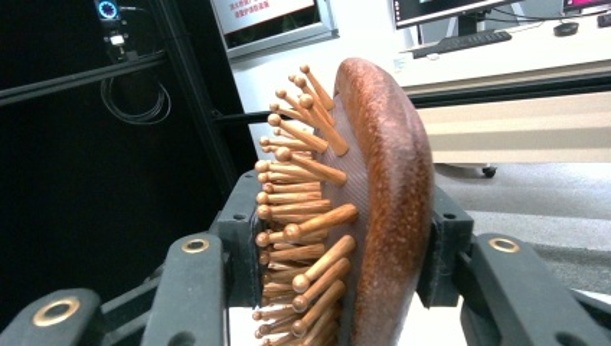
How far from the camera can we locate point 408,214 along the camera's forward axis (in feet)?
0.224

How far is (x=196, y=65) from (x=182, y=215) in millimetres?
702

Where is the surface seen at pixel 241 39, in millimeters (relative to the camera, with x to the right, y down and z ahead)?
(-295, -633, 1469)

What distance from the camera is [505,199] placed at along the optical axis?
1.505m

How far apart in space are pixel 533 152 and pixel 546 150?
0.038m

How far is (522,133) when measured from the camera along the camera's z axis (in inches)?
44.59

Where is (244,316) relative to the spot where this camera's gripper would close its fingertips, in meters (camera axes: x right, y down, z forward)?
(-0.097, 0.202, 0.348)

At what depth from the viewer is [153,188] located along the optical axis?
1387 millimetres

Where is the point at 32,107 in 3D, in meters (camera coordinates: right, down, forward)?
(-0.899, -0.220, 1.027)

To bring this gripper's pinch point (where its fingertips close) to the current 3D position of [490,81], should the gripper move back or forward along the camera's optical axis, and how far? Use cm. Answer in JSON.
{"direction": "forward", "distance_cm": 88.0}

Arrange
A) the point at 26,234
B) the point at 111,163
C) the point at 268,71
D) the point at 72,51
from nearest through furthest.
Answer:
the point at 26,234, the point at 72,51, the point at 111,163, the point at 268,71

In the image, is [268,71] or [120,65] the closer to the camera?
[120,65]

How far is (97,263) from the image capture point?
122.2cm

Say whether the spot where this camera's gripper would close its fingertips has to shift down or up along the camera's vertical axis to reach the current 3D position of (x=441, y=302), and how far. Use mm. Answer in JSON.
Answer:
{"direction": "down", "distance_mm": 28}

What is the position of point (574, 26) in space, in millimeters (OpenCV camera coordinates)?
(883, -481, 1016)

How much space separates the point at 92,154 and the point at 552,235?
1836mm

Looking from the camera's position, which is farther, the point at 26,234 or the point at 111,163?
the point at 111,163

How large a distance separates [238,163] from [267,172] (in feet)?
4.742

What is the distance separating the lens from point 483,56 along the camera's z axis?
1.080m

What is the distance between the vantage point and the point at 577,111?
3.356 feet

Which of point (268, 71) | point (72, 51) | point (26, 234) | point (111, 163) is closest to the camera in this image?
point (26, 234)

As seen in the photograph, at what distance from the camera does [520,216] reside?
1377mm

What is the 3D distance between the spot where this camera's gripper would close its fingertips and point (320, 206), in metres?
0.015

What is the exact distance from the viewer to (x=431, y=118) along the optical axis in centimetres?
126.7

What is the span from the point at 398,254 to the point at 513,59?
45.61 inches

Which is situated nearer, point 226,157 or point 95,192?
point 95,192

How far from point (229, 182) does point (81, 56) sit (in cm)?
75.8
